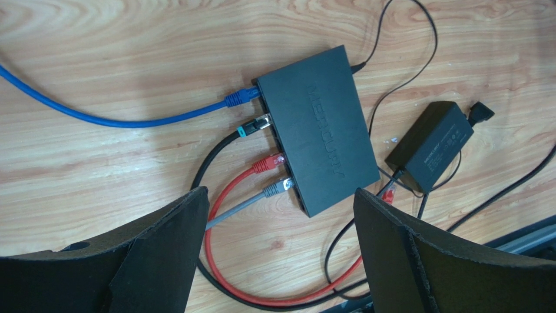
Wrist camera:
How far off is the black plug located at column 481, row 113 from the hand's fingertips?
around 366 mm

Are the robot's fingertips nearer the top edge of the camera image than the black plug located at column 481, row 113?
no

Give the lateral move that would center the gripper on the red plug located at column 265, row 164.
left 17 mm

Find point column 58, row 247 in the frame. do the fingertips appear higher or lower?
higher

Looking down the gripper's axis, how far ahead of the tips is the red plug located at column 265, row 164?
around 101 mm

